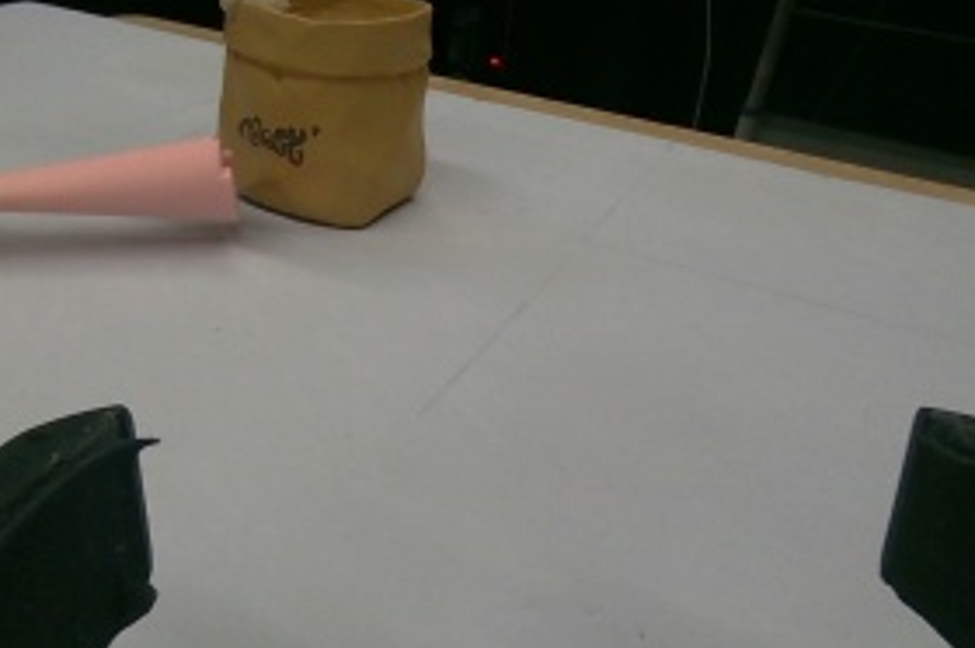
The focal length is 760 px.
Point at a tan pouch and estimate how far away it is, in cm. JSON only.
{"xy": [325, 57], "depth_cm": 26.1}
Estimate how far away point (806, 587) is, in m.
0.17
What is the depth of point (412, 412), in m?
0.21
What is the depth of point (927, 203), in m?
0.37
